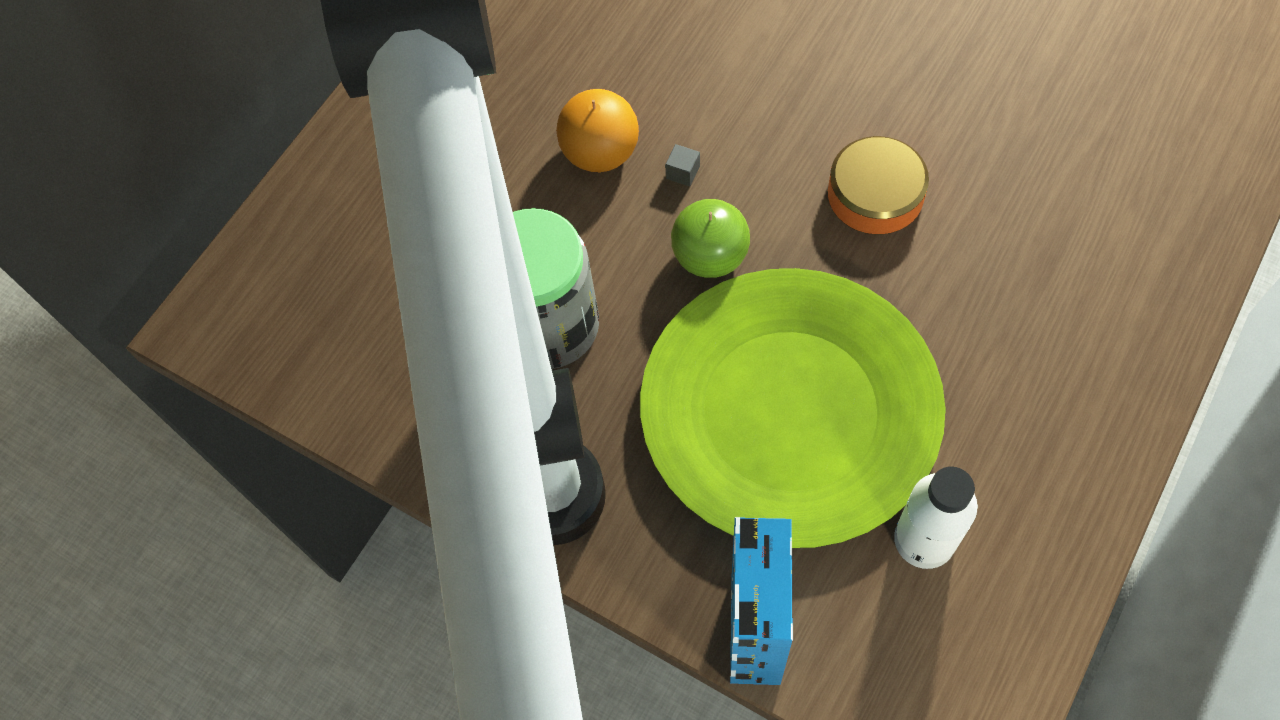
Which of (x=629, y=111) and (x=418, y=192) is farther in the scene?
(x=629, y=111)

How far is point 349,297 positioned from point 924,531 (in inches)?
21.00

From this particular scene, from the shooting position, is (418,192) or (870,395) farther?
(870,395)

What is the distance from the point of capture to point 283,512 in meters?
1.598

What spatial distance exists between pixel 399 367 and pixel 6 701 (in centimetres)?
115.3

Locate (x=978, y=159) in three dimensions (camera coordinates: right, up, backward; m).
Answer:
(0.305, 0.181, -1.120)

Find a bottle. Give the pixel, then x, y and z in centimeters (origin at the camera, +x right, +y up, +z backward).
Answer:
(936, 518), at (21.0, -11.2, -87.8)

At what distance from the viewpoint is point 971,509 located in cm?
88.2

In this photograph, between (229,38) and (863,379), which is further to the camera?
(229,38)

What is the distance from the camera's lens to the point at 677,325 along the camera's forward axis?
1.043 m

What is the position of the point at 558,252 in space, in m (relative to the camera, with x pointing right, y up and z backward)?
(-0.063, 0.083, -0.956)

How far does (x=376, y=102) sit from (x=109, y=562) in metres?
1.572

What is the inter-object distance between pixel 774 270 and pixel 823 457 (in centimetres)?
16.8

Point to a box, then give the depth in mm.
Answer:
(761, 600), 804 mm

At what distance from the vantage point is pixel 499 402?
51.3 cm

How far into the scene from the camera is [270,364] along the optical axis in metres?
1.071

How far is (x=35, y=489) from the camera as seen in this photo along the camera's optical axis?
195.5 centimetres

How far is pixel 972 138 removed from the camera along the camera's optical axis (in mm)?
1130

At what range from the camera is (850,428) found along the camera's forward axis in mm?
1013
